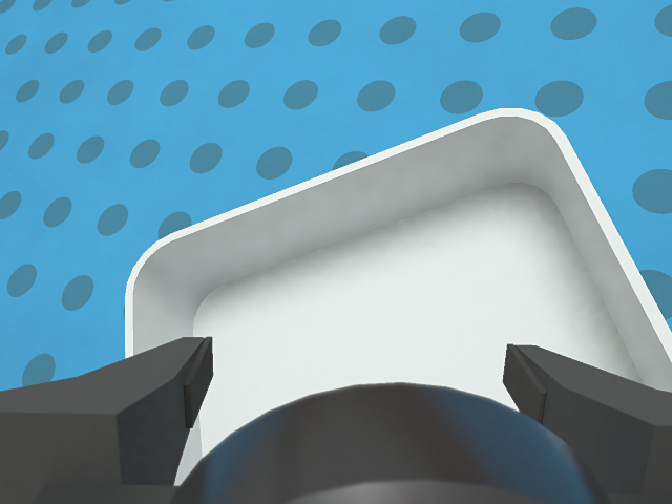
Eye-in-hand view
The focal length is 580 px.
- which is deeper the spot at pixel [250, 36] or the tray at [402, 277]
- The spot at pixel [250, 36].
- Guess how far the spot at pixel [522, 259] is from the lens. Use mm.
- 235 mm.
- Estimate the true distance between the tray at [402, 277] and the spot at pixel [250, 36]. Use mm.
- 201 mm.
- How far is the spot at pixel [61, 347] from me, looking through this camera in mm?
- 302 mm.
- How far from the camera would you say the spot at pixel [287, 342] is in mm?
- 255 mm.
- I'd like the distance from the camera to the spot at pixel [201, 441]. Use mm.
- 248 mm.
- Could you estimate how far the spot at pixel [164, 260] is from the camera in mm?
- 249 mm.
